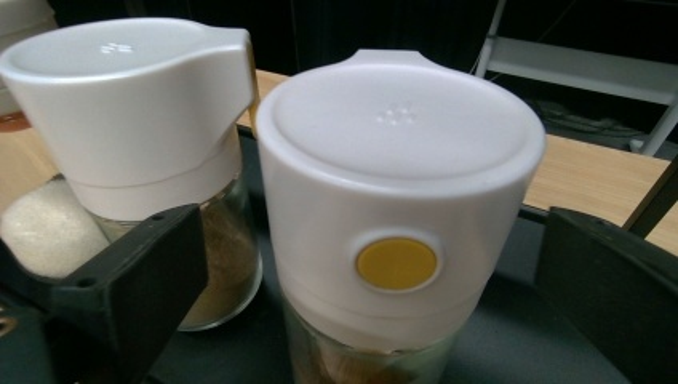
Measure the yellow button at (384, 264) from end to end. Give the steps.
True span ≈ 1.4 cm
Opposite edges: (357, 264), (435, 264)
Apparent span = 435 − 357 = 78 px
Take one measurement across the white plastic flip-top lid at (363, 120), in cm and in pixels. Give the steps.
True span ≈ 5.6 cm
Opposite edges: (258, 115), (542, 130)
Apparent span = √((542 − 258)² + (130 − 115)²) = 284 px
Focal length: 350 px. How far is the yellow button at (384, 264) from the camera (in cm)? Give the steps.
Depth = focal length × true span ÷ apparent span = 350 × 1.4 ÷ 78 = 6.3 cm
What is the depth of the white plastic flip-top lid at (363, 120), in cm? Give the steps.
Depth = focal length × true span ÷ apparent span = 350 × 5.6 ÷ 284 = 6.9 cm
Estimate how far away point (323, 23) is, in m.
1.377
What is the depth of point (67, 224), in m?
0.164
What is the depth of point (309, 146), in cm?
6.3
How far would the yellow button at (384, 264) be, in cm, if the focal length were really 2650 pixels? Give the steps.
Depth = focal length × true span ÷ apparent span = 2650 × 1.4 ÷ 78 = 47.6 cm
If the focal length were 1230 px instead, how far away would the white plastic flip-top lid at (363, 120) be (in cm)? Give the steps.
Depth = focal length × true span ÷ apparent span = 1230 × 5.6 ÷ 284 = 24.3 cm
